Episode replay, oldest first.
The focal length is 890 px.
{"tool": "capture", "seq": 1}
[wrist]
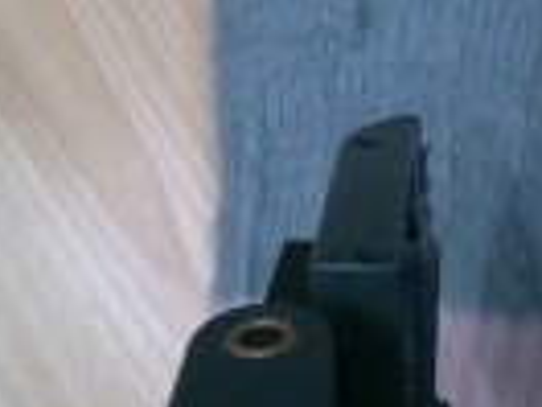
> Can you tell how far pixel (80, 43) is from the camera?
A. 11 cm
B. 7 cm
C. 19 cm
C
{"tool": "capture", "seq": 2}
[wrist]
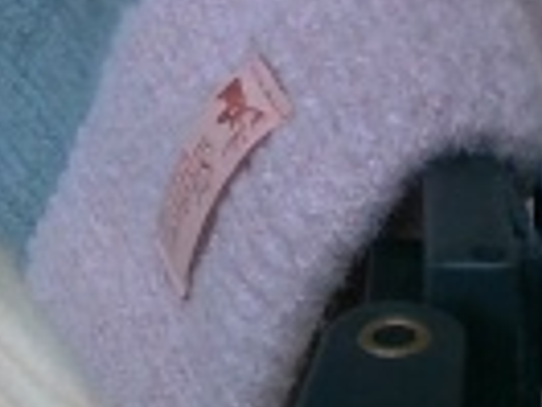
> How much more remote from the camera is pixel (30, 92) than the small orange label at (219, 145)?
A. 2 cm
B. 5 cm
B
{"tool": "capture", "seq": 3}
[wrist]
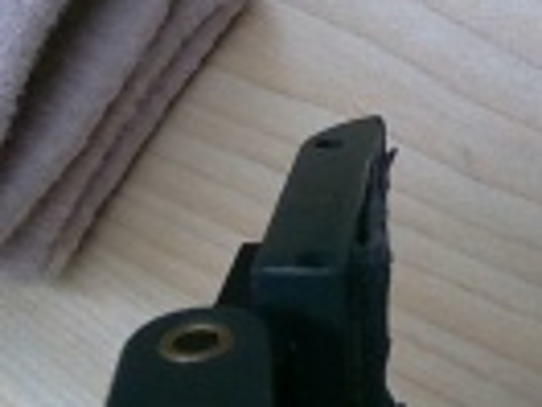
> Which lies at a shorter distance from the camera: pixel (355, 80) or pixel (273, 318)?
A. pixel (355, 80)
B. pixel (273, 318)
B
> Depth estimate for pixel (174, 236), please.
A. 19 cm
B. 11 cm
A
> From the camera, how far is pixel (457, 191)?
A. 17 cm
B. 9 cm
A
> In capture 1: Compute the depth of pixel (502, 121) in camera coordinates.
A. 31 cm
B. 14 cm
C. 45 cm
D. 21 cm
B
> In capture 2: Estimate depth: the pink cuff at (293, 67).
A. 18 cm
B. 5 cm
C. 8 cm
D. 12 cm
D
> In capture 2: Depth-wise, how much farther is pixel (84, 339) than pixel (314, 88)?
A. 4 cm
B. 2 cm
A
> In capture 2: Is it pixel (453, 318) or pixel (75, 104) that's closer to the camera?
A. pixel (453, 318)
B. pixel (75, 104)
A
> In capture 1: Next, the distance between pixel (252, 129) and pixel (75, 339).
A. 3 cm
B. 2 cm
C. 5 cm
C
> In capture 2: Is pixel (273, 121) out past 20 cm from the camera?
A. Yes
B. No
B
